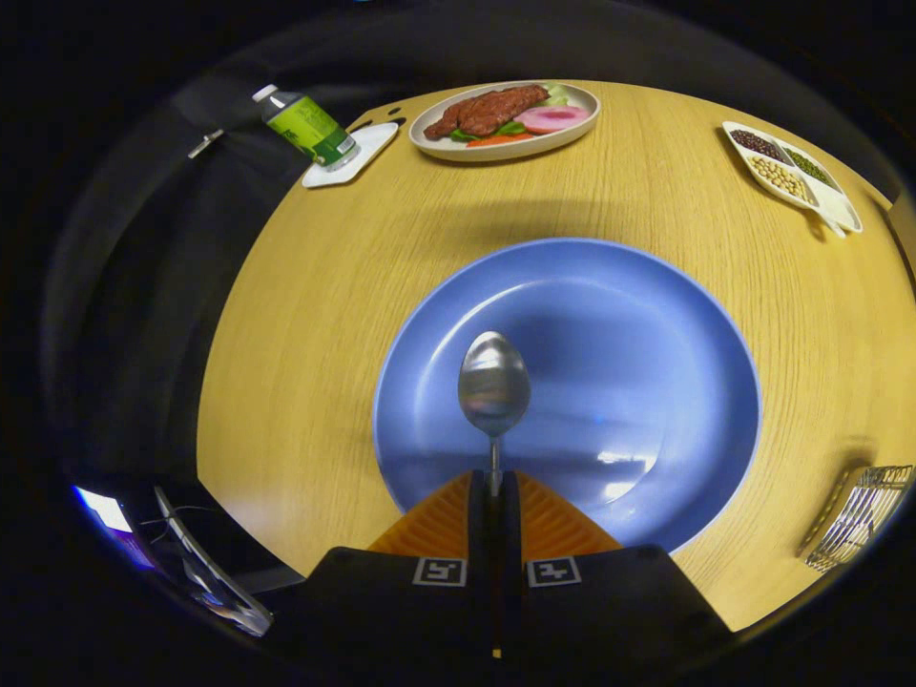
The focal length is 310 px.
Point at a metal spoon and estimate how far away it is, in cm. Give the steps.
Position in the image: (493, 384)
Opposite edges: (469, 421), (529, 400)
Apparent size = √((529 − 469)² + (421 − 400)²) = 64 px
True size ≈ 3.3 cm
Distance = focal length × true size ÷ apparent size = 310 × 3.3 ÷ 64 = 16.0 cm
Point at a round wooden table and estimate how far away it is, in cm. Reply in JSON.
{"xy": [309, 334], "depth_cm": 24.6}
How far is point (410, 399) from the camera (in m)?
0.181
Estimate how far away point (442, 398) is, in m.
0.184
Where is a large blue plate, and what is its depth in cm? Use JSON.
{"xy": [691, 381], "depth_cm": 15.2}
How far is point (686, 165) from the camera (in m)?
0.192
